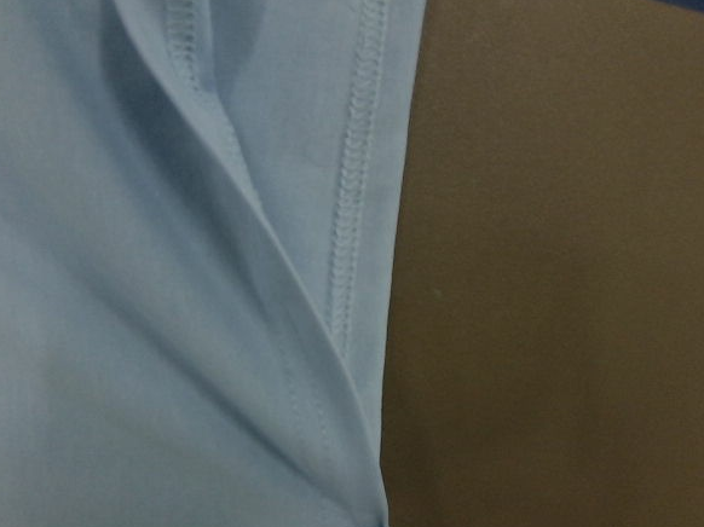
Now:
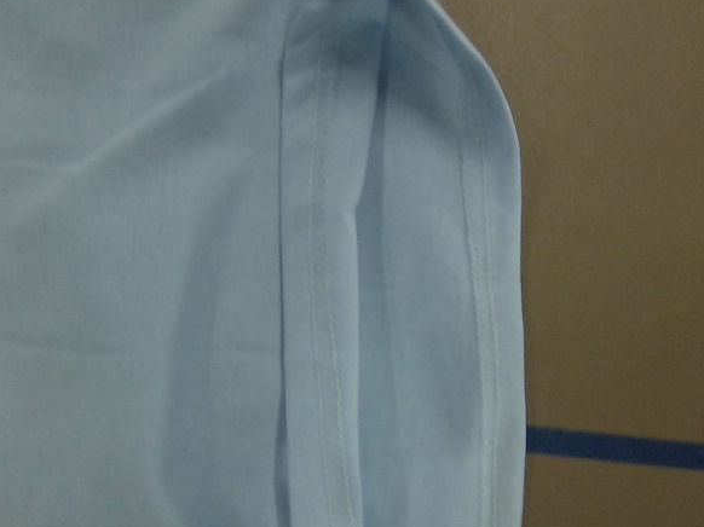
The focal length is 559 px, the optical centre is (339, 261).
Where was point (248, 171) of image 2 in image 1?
out of view
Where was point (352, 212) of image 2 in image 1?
out of view
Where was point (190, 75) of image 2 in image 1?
out of view
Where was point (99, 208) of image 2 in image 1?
out of view
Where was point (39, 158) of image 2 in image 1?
out of view
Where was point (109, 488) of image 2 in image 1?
out of view
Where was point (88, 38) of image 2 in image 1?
out of view
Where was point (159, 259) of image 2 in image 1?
out of view
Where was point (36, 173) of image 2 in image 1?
out of view
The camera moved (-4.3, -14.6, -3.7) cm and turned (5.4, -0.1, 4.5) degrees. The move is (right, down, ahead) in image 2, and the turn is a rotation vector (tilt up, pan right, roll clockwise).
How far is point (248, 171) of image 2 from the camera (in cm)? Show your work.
Same point in image 1: out of view, so can't triangulate
Depth: about 19.2 cm
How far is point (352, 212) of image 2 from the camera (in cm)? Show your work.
Same point in image 1: out of view, so can't triangulate
Depth: about 19.5 cm
